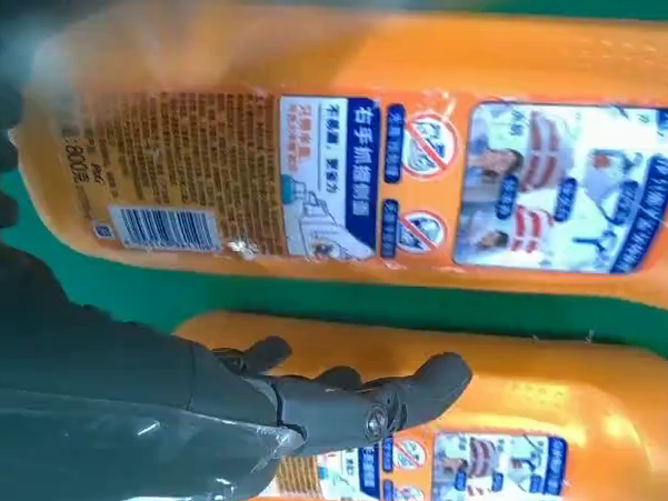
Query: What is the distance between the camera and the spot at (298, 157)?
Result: Around 12.2 centimetres
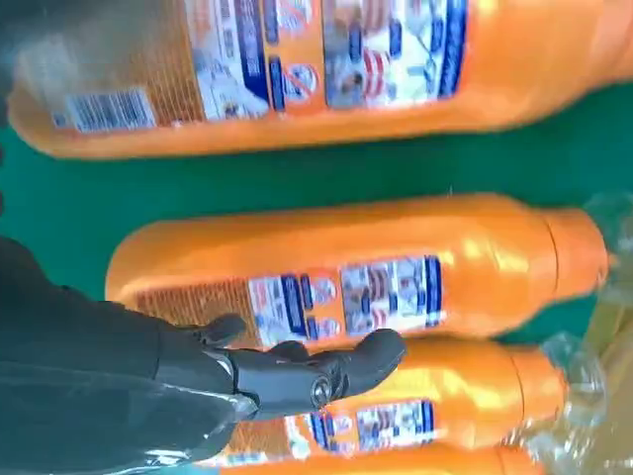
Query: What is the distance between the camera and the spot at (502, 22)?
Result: Around 14.8 centimetres
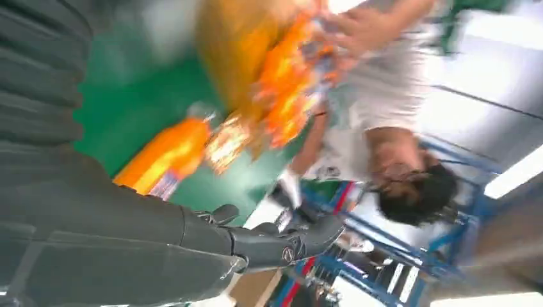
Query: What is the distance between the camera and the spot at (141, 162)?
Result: Around 38.7 centimetres
